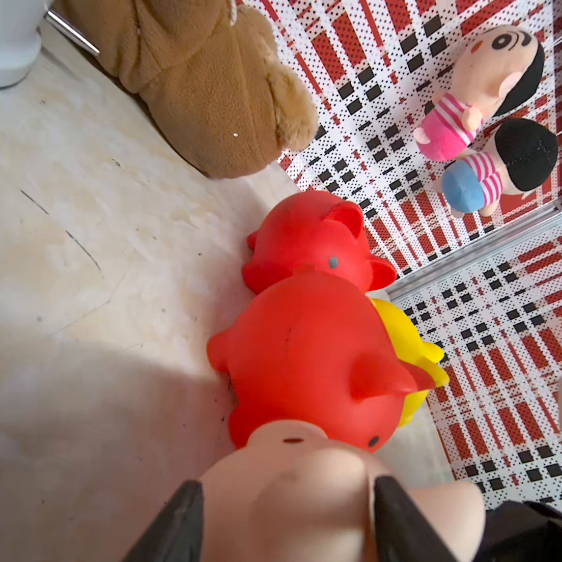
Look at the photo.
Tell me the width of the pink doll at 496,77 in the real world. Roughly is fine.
9 centimetres
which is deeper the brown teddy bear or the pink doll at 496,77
The pink doll
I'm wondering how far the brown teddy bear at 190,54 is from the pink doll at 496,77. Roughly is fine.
41 centimetres
